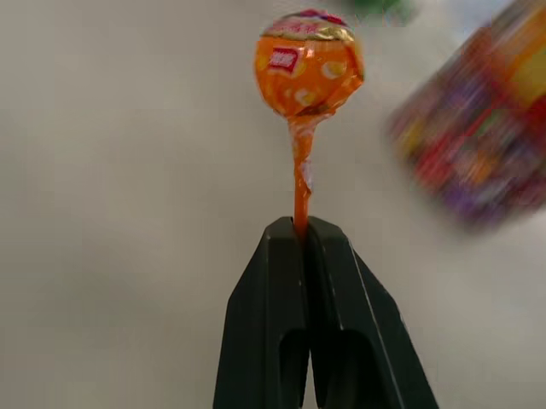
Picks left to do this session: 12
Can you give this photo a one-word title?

Lollipop

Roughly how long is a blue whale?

An adult blue whale is usually about 25 metres long, and some reach around 30 metres.

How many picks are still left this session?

12 picks

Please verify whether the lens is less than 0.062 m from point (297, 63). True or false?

False

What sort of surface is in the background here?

A plain, pale grey surface

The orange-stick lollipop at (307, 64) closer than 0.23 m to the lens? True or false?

True

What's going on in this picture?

A black gripper is holding a wrapped lollipop by its stick, with a blurry container of colorful items in the background.

